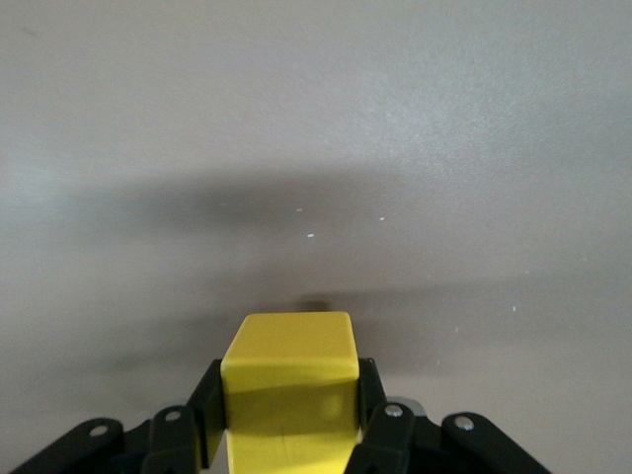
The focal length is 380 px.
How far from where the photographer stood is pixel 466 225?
0.641ft

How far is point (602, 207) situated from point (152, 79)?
0.234 metres

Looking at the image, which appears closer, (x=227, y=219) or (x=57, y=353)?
(x=227, y=219)

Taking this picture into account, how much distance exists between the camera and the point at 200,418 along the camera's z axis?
119 millimetres

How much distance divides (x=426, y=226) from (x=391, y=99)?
0.215 ft

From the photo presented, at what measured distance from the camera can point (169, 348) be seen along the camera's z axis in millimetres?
217

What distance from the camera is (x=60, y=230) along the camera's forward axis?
8.13 inches

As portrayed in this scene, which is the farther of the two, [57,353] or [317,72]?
[57,353]

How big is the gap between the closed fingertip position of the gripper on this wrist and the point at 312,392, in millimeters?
29

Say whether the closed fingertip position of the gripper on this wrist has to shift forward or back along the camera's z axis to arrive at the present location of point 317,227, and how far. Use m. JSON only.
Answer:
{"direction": "forward", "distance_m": 0.035}

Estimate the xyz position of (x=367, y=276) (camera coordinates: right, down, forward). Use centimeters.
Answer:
(2.6, 2.0, 20.3)

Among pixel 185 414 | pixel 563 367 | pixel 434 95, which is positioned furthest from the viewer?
pixel 563 367

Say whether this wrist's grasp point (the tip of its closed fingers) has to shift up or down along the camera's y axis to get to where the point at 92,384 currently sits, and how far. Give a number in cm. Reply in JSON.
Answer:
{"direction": "down", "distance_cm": 2.7}

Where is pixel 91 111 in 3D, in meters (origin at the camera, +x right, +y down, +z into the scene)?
(-0.116, -0.065, 0.193)

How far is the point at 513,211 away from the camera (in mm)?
193

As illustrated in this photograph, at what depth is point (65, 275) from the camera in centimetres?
21.1

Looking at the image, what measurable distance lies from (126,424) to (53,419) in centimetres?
4.6

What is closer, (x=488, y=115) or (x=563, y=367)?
(x=488, y=115)

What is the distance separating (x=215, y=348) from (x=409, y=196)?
0.136m

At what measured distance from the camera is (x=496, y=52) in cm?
17.8

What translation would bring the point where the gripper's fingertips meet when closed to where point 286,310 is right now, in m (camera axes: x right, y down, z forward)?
(-0.007, -0.020, 0.046)

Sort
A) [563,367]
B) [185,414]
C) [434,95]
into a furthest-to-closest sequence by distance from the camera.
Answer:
[563,367] > [434,95] > [185,414]

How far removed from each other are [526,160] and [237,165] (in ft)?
0.474

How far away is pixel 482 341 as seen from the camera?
0.207 metres

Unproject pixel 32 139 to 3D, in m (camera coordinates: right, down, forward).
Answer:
(-0.149, -0.051, 0.197)

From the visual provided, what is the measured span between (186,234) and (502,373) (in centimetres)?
18.9

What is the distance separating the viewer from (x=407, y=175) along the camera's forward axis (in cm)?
19.2
